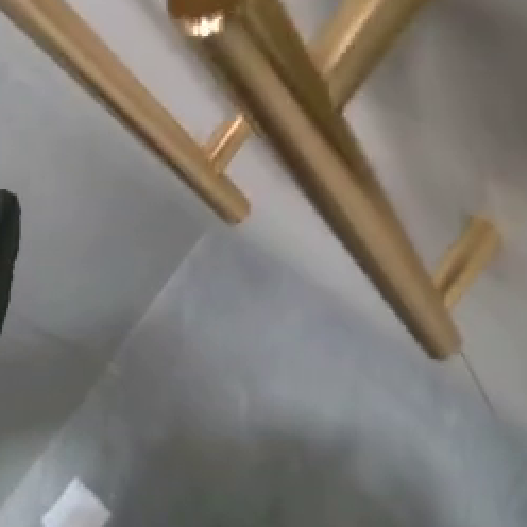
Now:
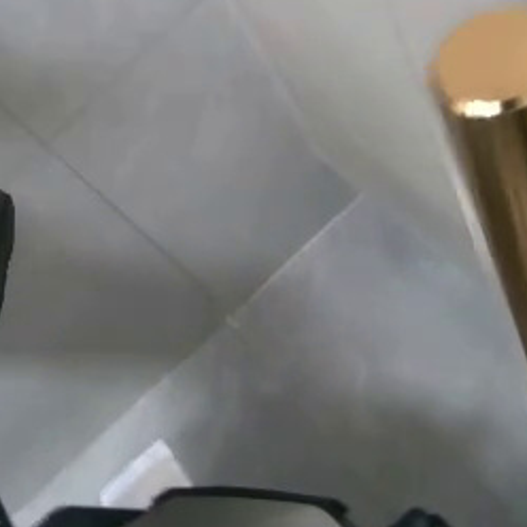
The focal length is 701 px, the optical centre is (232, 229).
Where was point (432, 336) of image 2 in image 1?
[300, 352]
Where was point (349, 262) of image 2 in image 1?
[213, 292]
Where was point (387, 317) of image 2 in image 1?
[257, 340]
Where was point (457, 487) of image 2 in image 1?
[341, 497]
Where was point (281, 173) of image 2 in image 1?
[121, 226]
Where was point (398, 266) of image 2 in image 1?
[259, 288]
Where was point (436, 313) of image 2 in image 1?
[301, 328]
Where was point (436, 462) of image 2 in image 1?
[320, 475]
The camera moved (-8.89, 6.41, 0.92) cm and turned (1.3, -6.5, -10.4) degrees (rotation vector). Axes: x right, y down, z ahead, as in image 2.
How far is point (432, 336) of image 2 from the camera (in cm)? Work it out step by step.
Same point in image 1: (300, 352)
Lens distortion: small
With the camera's turn undone = (300, 352) rotated by (-1.3, 6.5, 10.4) degrees = (356, 388)
Disparity in x = 356 - 432 = -76 px
Pixels from centre = 356 - 232 = 124 px
Depth = (focal length * move right - pixels from centre * move ahead) / disparity = (701 * (-8.89) - 124 * 0.92) / (-76) = (-6231.89 - 114.08) / (-76) = -6345.97 / (-76) = 83.5 cm
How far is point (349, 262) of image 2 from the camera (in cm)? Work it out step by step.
Same point in image 1: (213, 292)
Lens distortion: small
With the camera's turn undone = (213, 292) rotated by (-1.3, 6.5, 10.4) degrees = (280, 311)
Disparity in x = 280 - 349 = -69 px
Pixels from centre = 280 - 232 = 48 px
Depth = (focal length * move right - pixels from centre * move ahead) / disparity = (701 * (-8.89) - 48 * 0.92) / (-69) = (-6231.89 - 44.16) / (-69) = -6276.05 / (-69) = 91.0 cm
